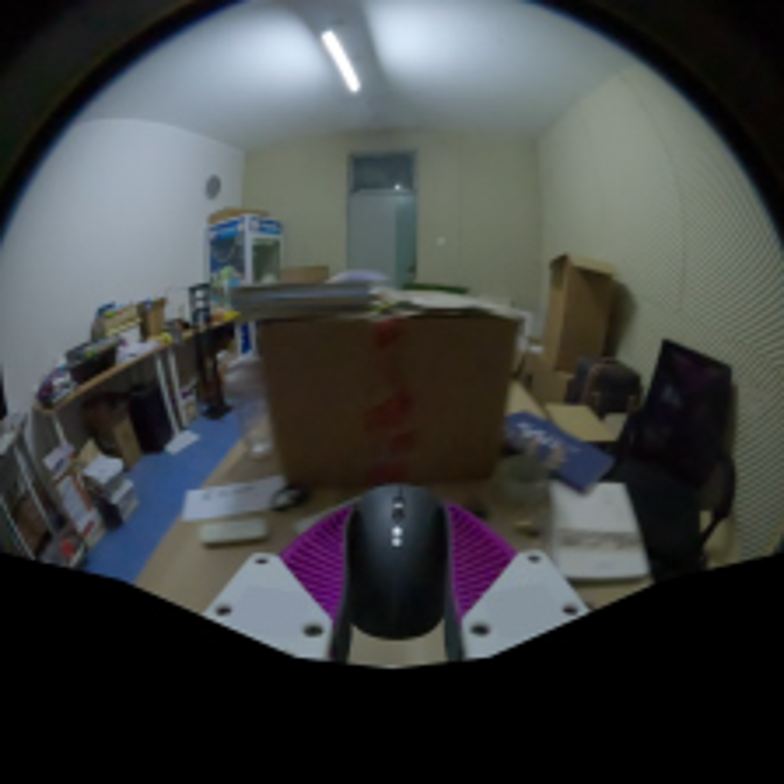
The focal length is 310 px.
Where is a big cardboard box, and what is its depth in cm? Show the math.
Location: (404, 397)
Endpoints: (272, 404), (507, 397)
Size in the image = sqrt((507 - 272)^2 + (404 - 397)^2) = 235 px
Real size ≈ 38.6 cm
Depth = focal length * real size / size in the image = 310 * 38.6 / 235 = 50.9 cm
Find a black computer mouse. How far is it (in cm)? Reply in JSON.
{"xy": [397, 533], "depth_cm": 12.2}
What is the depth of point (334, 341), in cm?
43.4
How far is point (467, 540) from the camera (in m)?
0.113
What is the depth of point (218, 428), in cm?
218.0
